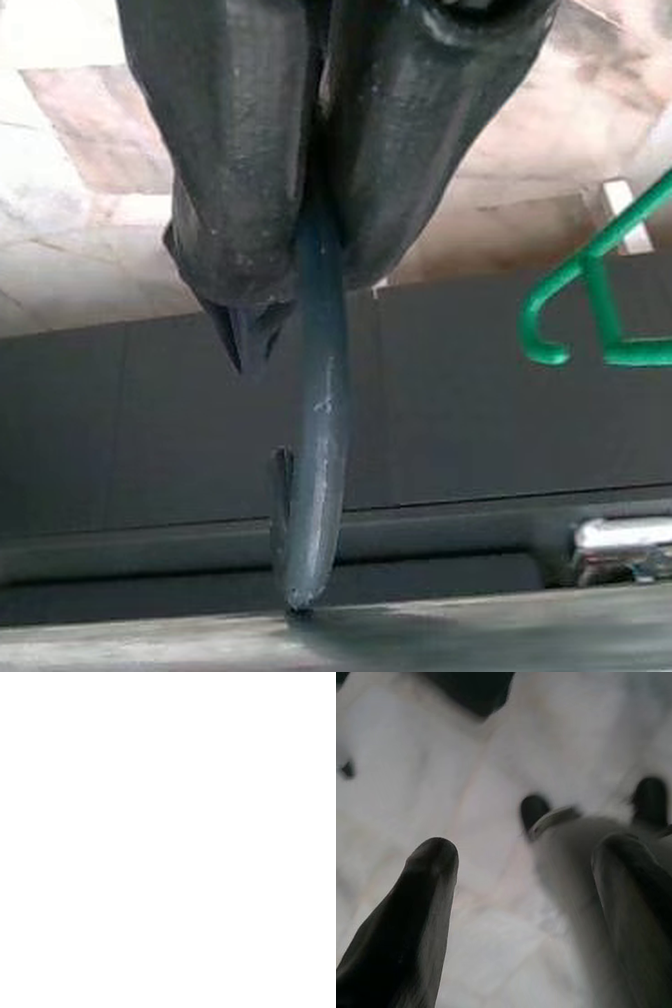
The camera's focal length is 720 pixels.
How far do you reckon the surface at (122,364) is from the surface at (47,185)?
31.3cm
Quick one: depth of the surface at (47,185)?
105.8cm
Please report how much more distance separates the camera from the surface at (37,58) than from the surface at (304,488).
79.7cm
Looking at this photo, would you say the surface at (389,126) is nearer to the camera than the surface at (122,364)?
yes
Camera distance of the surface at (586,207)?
118.7cm
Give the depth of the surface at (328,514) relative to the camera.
8.3cm
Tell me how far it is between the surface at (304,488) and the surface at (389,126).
4.0cm
